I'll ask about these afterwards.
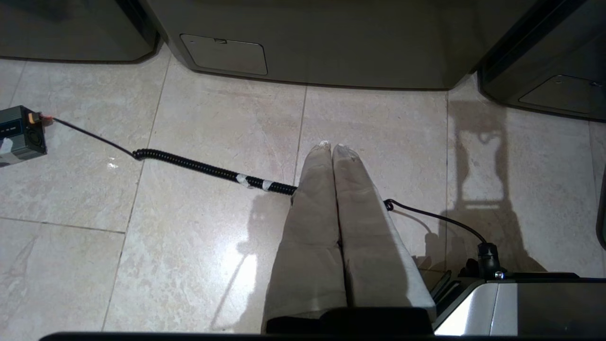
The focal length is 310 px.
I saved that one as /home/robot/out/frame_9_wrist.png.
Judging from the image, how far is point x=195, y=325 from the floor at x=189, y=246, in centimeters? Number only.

15.2

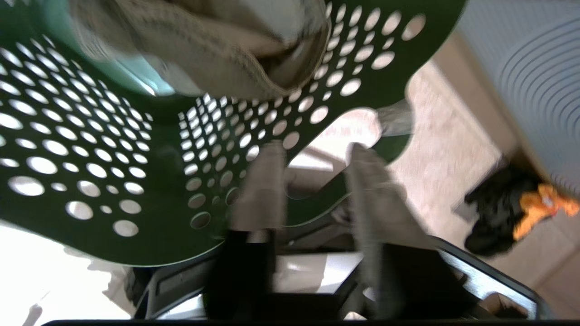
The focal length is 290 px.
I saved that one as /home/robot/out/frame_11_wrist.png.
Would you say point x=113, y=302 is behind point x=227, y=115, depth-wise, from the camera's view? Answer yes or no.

yes

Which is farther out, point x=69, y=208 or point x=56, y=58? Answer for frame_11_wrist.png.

point x=56, y=58

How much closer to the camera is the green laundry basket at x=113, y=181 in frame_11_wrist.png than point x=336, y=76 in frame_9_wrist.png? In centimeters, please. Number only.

34.8

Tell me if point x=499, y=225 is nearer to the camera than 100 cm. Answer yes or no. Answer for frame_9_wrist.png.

yes

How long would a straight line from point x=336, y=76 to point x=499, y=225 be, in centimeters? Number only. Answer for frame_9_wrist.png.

46.7

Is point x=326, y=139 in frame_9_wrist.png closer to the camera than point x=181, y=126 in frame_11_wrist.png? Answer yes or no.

no

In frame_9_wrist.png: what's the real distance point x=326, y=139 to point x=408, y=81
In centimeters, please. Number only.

21.5

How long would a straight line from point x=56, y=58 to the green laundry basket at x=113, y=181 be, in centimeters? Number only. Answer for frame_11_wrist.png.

17.7

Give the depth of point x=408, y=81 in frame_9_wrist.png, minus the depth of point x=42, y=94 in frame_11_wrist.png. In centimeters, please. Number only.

36.6

